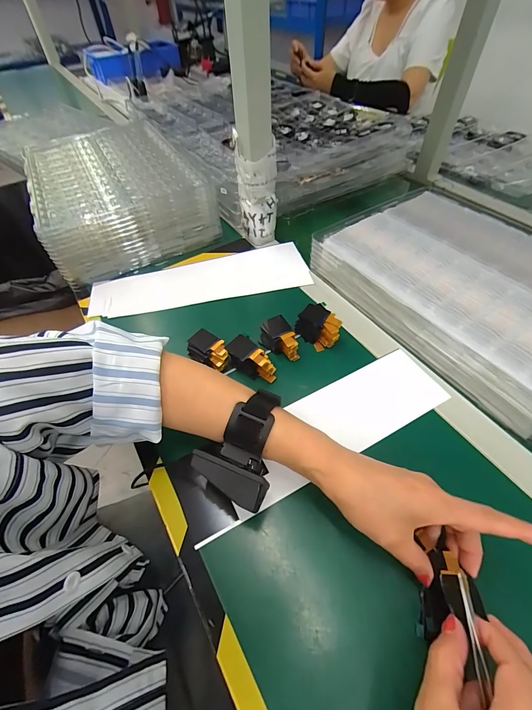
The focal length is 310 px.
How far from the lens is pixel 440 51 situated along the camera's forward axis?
98.1 centimetres

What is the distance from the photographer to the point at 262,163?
0.455 m

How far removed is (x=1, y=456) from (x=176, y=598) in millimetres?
313

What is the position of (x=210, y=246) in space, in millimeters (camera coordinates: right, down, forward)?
(-99, -194, 558)

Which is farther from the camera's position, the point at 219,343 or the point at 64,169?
the point at 64,169

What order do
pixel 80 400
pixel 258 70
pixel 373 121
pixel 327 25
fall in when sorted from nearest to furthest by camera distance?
pixel 80 400
pixel 258 70
pixel 373 121
pixel 327 25

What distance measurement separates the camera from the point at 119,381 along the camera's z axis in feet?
0.804

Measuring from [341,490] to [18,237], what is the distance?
1.324 metres

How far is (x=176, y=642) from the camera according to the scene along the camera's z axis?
0.365m

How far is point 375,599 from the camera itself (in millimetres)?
268

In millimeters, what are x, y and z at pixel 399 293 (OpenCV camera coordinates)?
(166, -77, 389)

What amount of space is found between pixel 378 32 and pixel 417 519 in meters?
1.644

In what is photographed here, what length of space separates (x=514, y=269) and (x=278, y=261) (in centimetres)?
33.9

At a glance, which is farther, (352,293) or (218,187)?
(218,187)

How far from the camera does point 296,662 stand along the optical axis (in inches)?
10.10

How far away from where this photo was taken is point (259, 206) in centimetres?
49.8

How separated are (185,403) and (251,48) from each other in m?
0.568

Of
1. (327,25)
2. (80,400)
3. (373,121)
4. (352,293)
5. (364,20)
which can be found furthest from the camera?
(327,25)

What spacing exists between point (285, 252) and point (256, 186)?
11.6 centimetres

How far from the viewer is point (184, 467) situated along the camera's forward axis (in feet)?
1.066

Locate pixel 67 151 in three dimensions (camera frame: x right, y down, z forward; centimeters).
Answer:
(-40.9, -41.8, 64.1)

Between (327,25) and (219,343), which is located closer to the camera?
(219,343)

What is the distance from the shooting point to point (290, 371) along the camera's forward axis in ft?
1.287
